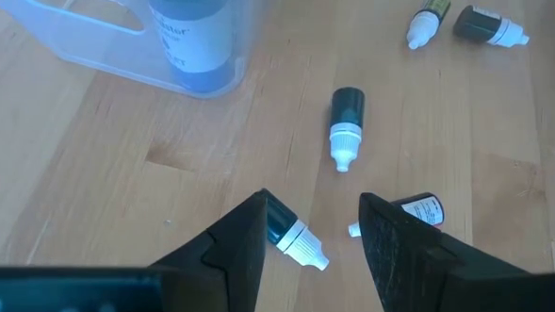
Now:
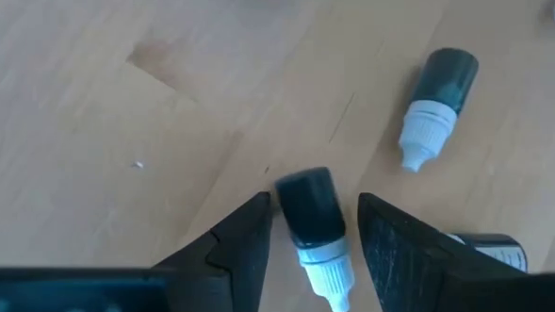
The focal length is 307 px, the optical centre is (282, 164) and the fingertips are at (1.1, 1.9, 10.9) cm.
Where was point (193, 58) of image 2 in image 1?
[185, 146]
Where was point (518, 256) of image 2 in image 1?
[434, 203]
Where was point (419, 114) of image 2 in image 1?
[337, 133]
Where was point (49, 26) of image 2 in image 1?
[97, 155]
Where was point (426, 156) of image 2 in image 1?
[349, 158]
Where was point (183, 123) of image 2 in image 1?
[189, 186]
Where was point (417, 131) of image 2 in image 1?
[339, 144]
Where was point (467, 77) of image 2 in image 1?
[359, 102]
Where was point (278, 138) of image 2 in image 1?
[252, 177]
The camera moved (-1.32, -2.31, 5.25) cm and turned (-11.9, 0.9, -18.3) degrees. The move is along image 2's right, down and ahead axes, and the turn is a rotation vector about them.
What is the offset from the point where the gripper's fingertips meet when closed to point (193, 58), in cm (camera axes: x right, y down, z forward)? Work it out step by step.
In image 1: (185, 146)
Lens distortion: small
With the camera's turn undone = (185, 146) rotated by (11.9, -0.9, 18.3) degrees = (197, 49)
Shift in y = 49 − 58 = -9 px, too small to triangulate
Depth ≈ 10.6 cm
Right of the camera = (x − centre x) × depth / focal length = (193 − 282) × 10.6 / 307 = -3.1 cm
Down from the camera = (y − centre y) × depth / focal length = (58 − 164) × 10.6 / 307 = -3.7 cm
From the fingertips = (right, down, depth) − fingertips = (-3.1, -3.7, 10.6) − (1.1, 1.9, 10.9) = (-4.2, -5.6, -0.3) cm
Between the fingers? no
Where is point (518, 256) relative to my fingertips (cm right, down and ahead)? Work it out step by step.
In image 1: (434, 203)
Lens distortion: small
With the camera's turn undone = (434, 203) rotated by (11.9, -0.9, 18.3) degrees = (416, 184)
Shift in x = 416 − 518 = -102 px
Pixels from centre = 416 − 282 = 134 px
Depth = (focal length × move right − pixels from centre × move ahead) / shift = (307 × (-1.32) − 134 × 5.25) / (-102) = (-405.24 − 703.5) / (-102) = -1108.74 / (-102) = 10.9 cm
Right of the camera = (x − centre x) × depth / focal length = (518 − 282) × 10.9 / 307 = 8.4 cm
Down from the camera = (y − centre y) × depth / focal length = (256 − 164) × 10.9 / 307 = 3.3 cm
From the fingertips = (right, down, depth) − fingertips = (8.4, 3.3, 10.9) − (1.1, 1.9, 10.9) = (7.3, 1.4, 0.0) cm
Between the fingers? no
